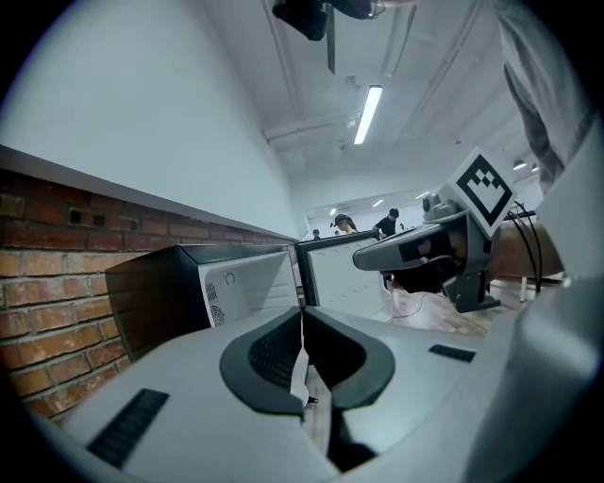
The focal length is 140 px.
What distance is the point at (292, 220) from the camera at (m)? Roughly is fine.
approximately 2.5 meters
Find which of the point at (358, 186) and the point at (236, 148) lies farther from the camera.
the point at (358, 186)
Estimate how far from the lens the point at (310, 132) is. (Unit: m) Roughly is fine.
approximately 1.8 meters
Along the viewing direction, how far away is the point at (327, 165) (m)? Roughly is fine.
approximately 3.0 meters
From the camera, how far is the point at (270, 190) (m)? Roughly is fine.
approximately 1.5 meters
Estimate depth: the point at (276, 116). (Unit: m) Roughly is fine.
approximately 1.6 meters
